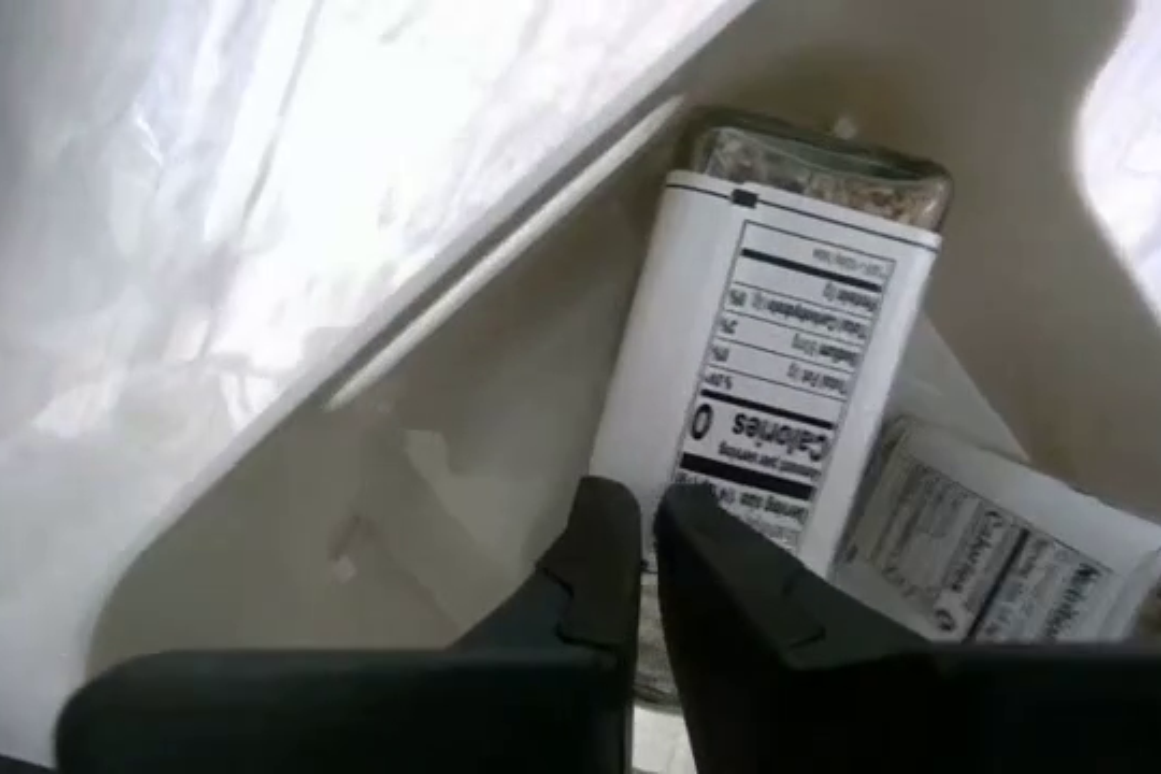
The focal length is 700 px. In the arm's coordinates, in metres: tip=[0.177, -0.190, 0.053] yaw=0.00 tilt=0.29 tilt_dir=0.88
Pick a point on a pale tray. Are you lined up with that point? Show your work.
Pale tray: at (293, 538)
Spot straight below the gripper: (587, 454)
Offset right in the picture ≈ -0.064 m
Offset up in the picture ≈ -0.017 m
Picture right, in the arm's axes = (cos(yaw), sin(yaw)) = (cos(0.00), sin(0.00)) = (1.000, 0.000)
Picture up, in the arm's axes = (-sin(yaw), cos(yaw)) = (0.000, 1.000)
Move = offset right · picture right + offset up · picture up = -0.064 · (1.000, 0.000) + (-0.017) · (0.000, 1.000) = (-0.064, -0.017) m
Goal = tip + move = (0.177, -0.190) + (-0.064, -0.017) = (0.113, -0.207) m
Length of the move = √((-0.064)² + (-0.017)²) = 0.066 m
Lined up (within 0.02 m)? 0.066 ≥ 0.02, so no
